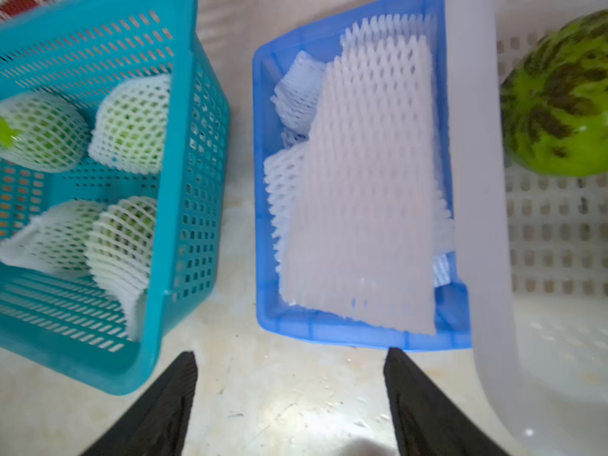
the blue basket at x=66, y=51 lateral offset from jaws: Left by 21.5 cm.
Up or down in image to aim the gripper at the fruit at x=575, y=91: Up.
the fruit at x=575, y=91 side relative to gripper (left/right): Right.
Up/down (gripper camera) from the tool axis to the blue basket at x=66, y=51: Up.
the blue basket at x=66, y=51 distance along gripper axis: 22.5 cm.
TCP to the fruit at x=575, y=91 along tool axis: 6.9 cm.
